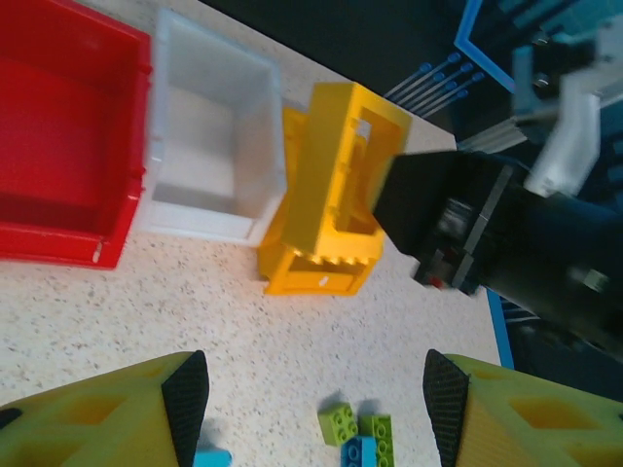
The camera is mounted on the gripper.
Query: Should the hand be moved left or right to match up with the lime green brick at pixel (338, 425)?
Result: Right.
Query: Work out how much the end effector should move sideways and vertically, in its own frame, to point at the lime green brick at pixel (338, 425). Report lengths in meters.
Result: Move 0.02 meters right and 0.27 meters down.
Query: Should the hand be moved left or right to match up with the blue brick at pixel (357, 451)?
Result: Right.
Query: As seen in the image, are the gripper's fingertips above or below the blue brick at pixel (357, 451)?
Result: The gripper's fingertips appear above the blue brick at pixel (357, 451) in the image.
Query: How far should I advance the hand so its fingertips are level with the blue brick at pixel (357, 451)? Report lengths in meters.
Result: 0.17 meters ahead.
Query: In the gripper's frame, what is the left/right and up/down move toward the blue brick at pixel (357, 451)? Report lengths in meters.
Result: You'd move 0.04 meters right and 0.30 meters down.
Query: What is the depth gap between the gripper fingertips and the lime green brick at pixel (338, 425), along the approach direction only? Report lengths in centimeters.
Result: 18 centimeters or so.
